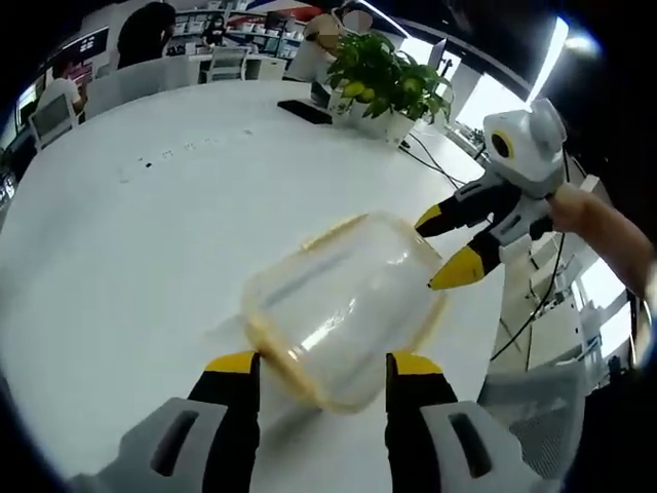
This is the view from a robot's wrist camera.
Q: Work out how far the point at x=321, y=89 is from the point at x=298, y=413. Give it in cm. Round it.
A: ~80 centimeters
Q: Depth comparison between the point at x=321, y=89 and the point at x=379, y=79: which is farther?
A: the point at x=321, y=89
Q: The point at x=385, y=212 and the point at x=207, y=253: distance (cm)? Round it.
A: ~27 centimeters
